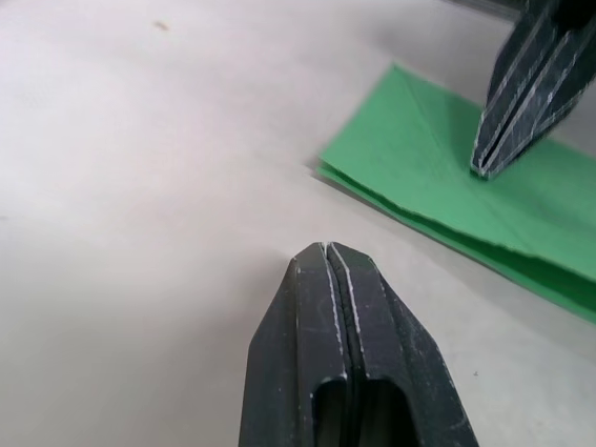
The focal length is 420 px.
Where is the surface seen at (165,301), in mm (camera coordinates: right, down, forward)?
(-36, 21, 110)

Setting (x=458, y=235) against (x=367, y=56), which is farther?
(x=367, y=56)

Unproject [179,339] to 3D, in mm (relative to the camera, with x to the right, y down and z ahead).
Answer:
(-30, 29, 104)

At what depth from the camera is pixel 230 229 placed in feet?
0.41

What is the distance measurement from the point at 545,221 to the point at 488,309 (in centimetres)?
3.8

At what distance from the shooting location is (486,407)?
104 millimetres

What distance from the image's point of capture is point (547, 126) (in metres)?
0.13

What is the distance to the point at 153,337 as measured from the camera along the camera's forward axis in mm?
104

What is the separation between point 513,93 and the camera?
5.24 inches

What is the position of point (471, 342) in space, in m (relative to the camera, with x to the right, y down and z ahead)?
(0.047, 0.032, 0.113)

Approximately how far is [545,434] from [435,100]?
0.12 m

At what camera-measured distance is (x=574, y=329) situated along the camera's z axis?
0.12 m

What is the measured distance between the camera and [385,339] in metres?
0.06

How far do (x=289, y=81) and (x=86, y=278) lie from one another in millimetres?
105

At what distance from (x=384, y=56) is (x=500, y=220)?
0.09 meters

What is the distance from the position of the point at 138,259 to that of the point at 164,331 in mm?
24

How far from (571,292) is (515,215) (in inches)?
1.10

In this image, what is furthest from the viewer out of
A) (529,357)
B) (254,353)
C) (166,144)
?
(166,144)

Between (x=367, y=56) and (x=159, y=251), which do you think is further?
(x=367, y=56)

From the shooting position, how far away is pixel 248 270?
0.12 metres

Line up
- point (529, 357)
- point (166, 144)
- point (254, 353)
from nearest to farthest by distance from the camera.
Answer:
point (254, 353) → point (529, 357) → point (166, 144)

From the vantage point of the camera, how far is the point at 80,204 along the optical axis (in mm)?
126
